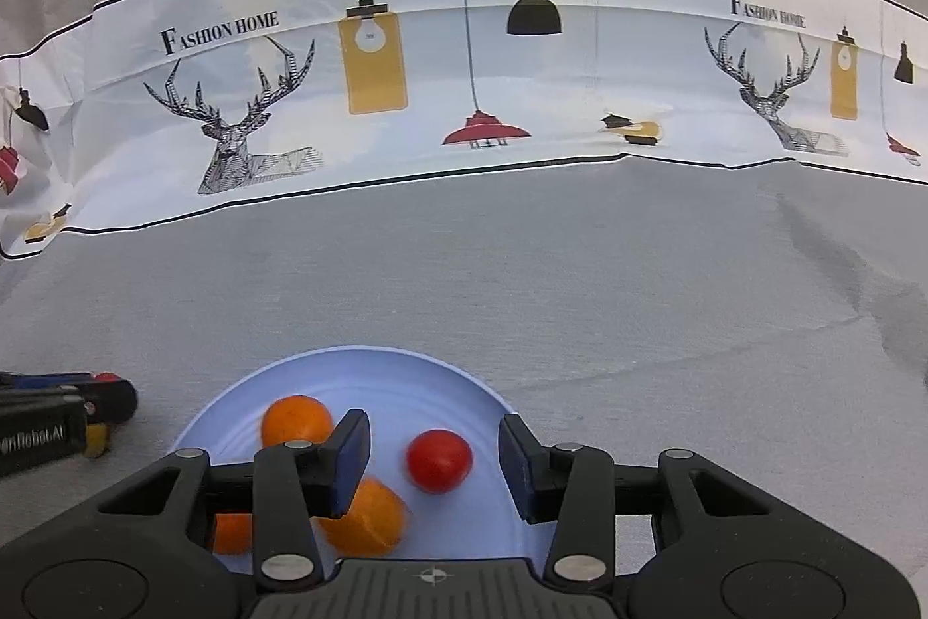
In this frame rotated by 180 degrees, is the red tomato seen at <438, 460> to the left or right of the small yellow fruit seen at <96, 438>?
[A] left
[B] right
[A]
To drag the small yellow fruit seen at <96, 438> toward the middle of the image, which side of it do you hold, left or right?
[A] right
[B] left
[A]
